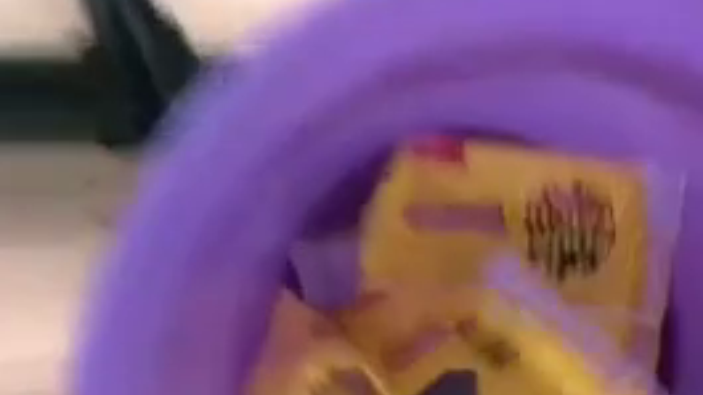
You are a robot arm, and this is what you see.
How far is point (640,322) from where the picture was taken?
20.9 cm
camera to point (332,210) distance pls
22.8 cm
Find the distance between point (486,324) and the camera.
19.0 cm
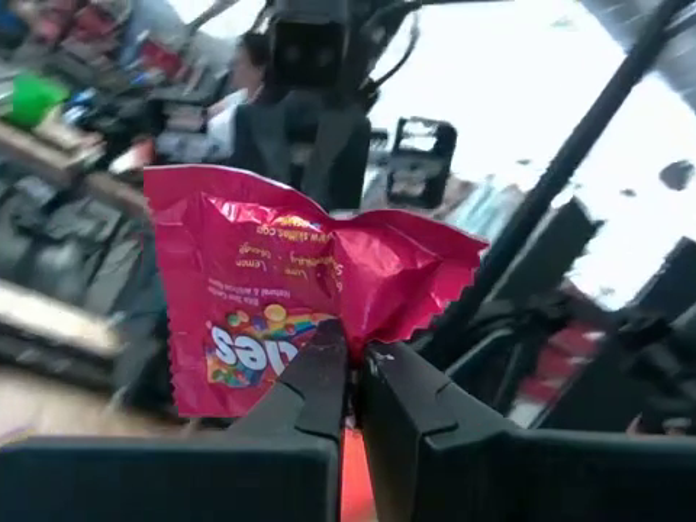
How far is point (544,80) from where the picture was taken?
391.0 cm
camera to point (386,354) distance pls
8.6 cm
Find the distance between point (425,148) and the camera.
29.1 cm
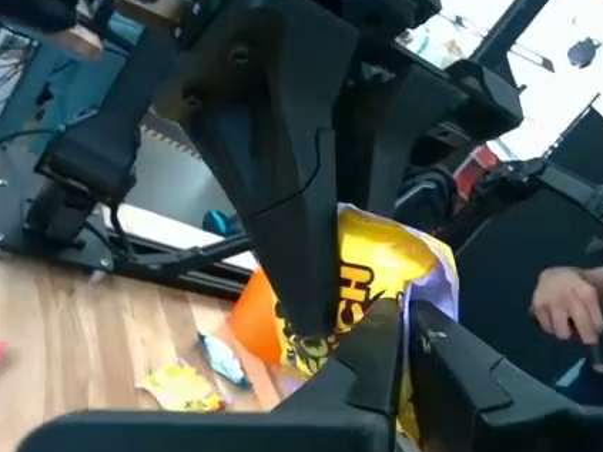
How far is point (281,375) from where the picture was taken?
64.5 cm
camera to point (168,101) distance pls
13.7 cm
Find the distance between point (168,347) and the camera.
56.4 cm
